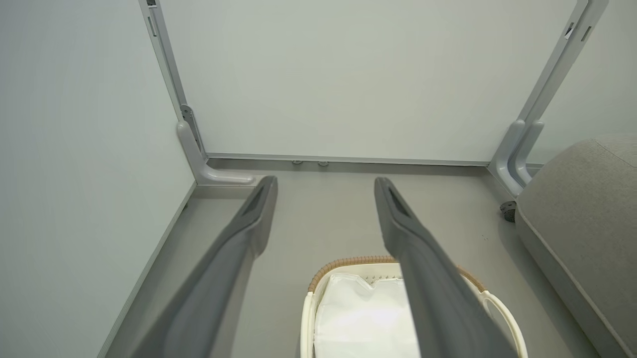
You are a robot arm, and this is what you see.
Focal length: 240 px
In this image, is the spot at (168, 85) over 1 metre away from the camera?

No

I need to know: is the spot at (66, 296) nearer the camera than the spot at (179, 155) is?

Yes

Guess how far the spot at (427, 262) is from the lens.

0.070 metres

What's the range from the camera to the spot at (313, 228)?

0.659 metres

